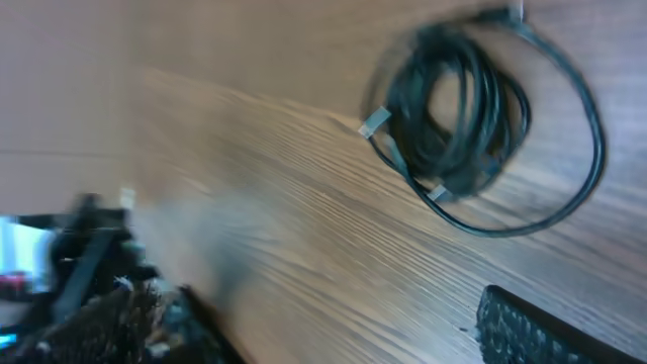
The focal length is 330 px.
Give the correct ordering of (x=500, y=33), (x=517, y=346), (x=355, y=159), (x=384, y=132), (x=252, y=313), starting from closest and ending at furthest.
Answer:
(x=517, y=346) → (x=500, y=33) → (x=384, y=132) → (x=355, y=159) → (x=252, y=313)

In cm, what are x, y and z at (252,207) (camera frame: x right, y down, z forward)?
(-9.3, 3.7, 44.8)

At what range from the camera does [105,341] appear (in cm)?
7.1

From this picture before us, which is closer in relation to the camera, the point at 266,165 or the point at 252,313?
the point at 266,165

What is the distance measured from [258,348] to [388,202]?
0.30 m

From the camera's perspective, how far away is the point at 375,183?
0.30 meters

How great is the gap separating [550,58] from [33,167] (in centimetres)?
96.3

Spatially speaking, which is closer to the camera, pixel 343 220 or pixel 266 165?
pixel 343 220

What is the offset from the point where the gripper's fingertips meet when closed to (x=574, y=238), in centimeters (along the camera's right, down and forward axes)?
(15.0, -0.1, 9.7)

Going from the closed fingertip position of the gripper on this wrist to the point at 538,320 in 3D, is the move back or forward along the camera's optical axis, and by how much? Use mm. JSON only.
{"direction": "back", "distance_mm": 23}

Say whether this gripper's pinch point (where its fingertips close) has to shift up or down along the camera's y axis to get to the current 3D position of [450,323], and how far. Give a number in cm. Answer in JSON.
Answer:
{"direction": "down", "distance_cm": 7.3}

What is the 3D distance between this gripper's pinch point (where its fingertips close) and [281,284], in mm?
327

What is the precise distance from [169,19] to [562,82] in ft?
2.32

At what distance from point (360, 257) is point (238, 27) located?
0.36 m

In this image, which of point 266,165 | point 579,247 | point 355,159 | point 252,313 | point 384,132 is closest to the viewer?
point 579,247

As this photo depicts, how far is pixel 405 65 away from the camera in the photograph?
0.26 m

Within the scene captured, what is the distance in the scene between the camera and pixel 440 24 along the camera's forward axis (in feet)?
0.82

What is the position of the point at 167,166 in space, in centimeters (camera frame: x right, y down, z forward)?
(-32.5, -3.0, 69.3)

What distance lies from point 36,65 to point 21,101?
0.08 metres

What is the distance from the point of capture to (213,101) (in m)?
0.53

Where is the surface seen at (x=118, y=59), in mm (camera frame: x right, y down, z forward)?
(-476, -286, 766)

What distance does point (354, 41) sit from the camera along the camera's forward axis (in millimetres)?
311

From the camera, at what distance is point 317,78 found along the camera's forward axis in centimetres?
34.8

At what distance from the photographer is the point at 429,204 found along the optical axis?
256 millimetres

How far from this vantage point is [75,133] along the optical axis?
761 mm

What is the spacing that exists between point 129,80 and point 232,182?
518 millimetres

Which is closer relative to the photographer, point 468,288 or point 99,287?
point 468,288
